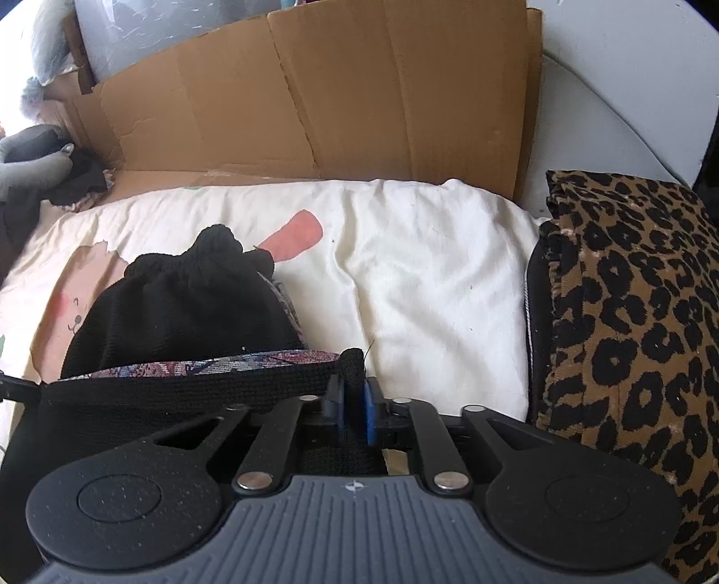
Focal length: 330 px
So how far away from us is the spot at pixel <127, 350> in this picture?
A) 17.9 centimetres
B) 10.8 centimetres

A)

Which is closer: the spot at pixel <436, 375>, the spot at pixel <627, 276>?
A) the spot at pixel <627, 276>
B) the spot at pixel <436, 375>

A)

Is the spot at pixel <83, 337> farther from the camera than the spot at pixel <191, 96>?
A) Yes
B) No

B)

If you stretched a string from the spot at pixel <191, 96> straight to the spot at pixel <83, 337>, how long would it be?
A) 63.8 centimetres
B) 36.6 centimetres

B)

